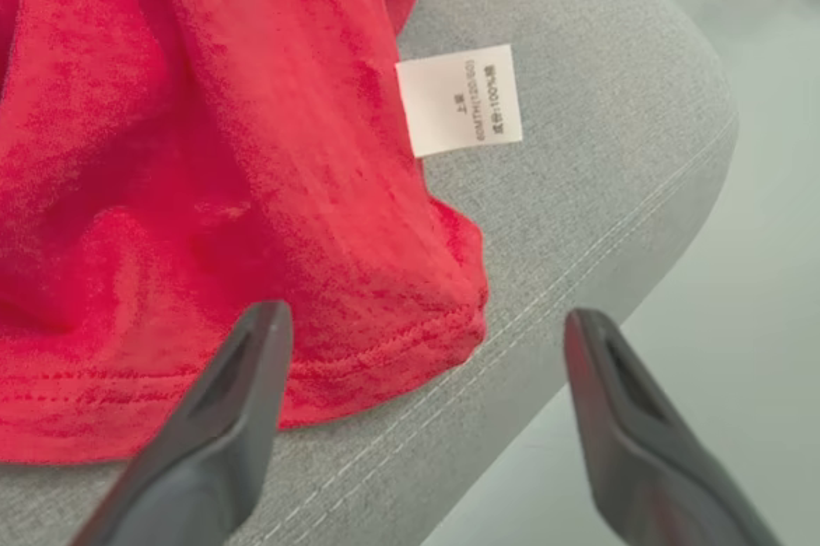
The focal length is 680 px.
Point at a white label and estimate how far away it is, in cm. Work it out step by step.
Position in the image: (461, 101)
Edges: (405, 109), (515, 92)
Size in the image = √((515 − 405)² + (109 − 92)²) = 111 px
Actual size ≈ 3.0 cm
Depth = focal length × actual size / size in the image = 680 × 3.0 / 111 = 18.4 cm
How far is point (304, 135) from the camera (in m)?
0.155
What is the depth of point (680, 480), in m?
0.071
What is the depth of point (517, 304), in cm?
24.4
